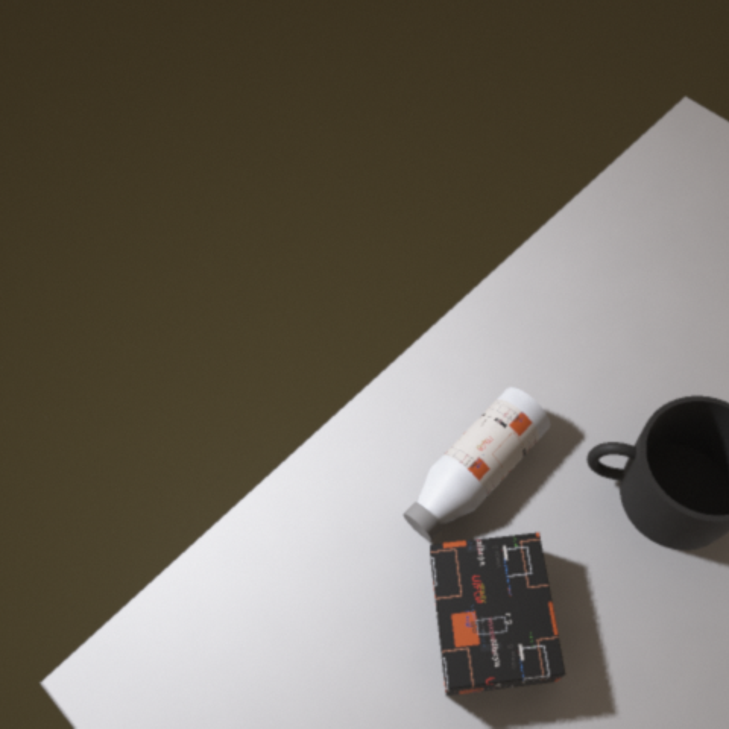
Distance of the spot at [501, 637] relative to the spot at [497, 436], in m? 0.153
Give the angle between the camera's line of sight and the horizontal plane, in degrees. 61
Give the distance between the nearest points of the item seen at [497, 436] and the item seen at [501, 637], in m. 0.010
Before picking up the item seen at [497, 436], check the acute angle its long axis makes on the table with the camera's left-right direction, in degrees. 45
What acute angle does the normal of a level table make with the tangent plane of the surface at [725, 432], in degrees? 1
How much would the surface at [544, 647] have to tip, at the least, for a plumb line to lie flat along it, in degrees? 90
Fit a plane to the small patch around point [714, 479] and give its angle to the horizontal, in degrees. 1
